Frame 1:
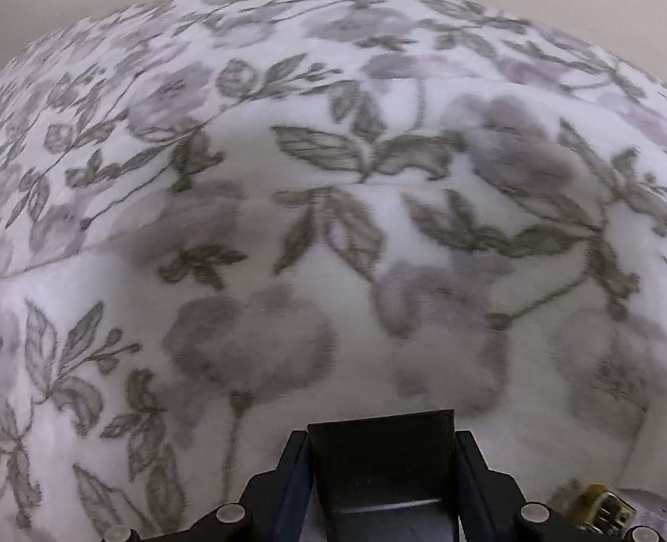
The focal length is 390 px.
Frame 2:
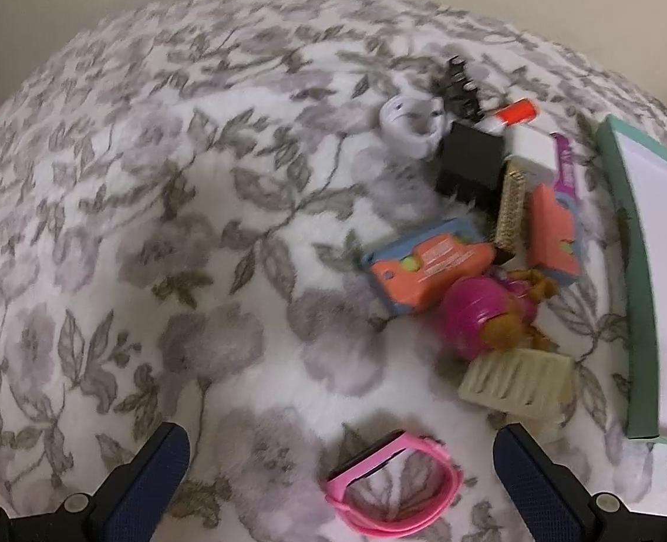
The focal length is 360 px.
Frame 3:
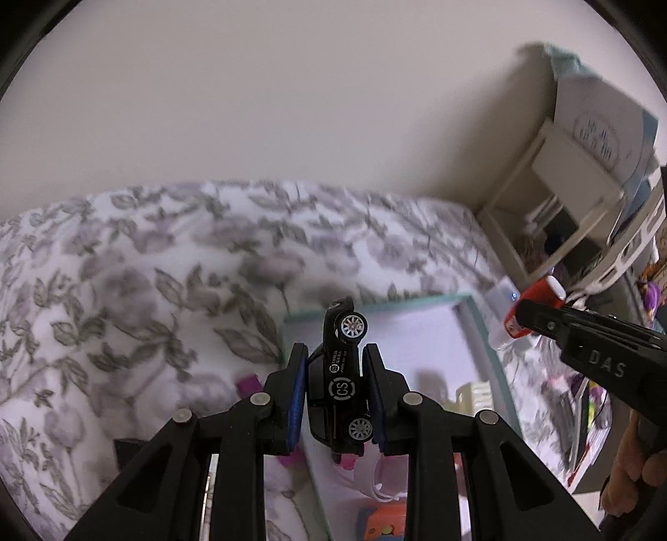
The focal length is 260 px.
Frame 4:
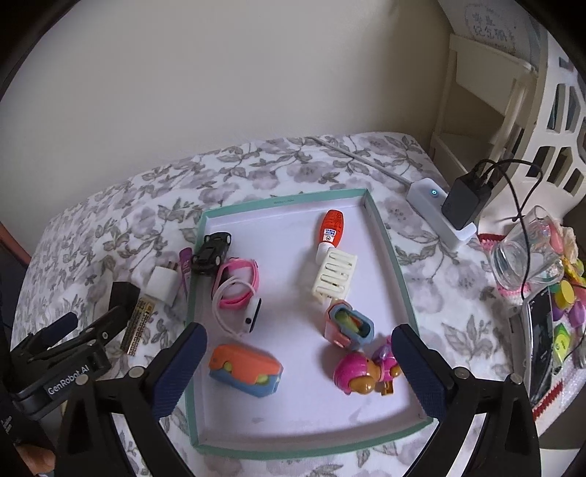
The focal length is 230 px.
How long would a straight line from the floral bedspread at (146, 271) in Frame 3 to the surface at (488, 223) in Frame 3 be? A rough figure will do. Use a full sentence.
The segment joining the floral bedspread at (146, 271) in Frame 3 and the surface at (488, 223) in Frame 3 has a length of 0.62 m.
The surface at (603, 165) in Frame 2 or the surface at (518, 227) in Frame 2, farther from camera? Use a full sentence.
Measured from the camera, the farther of the surface at (603, 165) in Frame 2 and the surface at (518, 227) in Frame 2 is the surface at (603, 165) in Frame 2.
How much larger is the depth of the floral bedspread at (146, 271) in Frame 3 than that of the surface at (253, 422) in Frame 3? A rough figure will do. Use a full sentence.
The range offset of the floral bedspread at (146, 271) in Frame 3 beyond the surface at (253, 422) in Frame 3 is 0.15 m.
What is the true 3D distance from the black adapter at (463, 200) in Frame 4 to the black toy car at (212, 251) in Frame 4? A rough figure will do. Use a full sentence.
The black adapter at (463, 200) in Frame 4 and the black toy car at (212, 251) in Frame 4 sit about 0.31 m from each other.
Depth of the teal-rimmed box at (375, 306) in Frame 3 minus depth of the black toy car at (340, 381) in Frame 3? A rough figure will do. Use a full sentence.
Compared with the black toy car at (340, 381) in Frame 3, the teal-rimmed box at (375, 306) in Frame 3 is farther from the lens by 0.14 m.
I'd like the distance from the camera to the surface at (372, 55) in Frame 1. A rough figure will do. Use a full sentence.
The estimated depth of the surface at (372, 55) in Frame 1 from the camera is 0.22 m.
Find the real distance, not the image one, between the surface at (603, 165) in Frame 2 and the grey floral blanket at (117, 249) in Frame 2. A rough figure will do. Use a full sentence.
The straight-line distance between the surface at (603, 165) in Frame 2 and the grey floral blanket at (117, 249) in Frame 2 is 0.41 m.
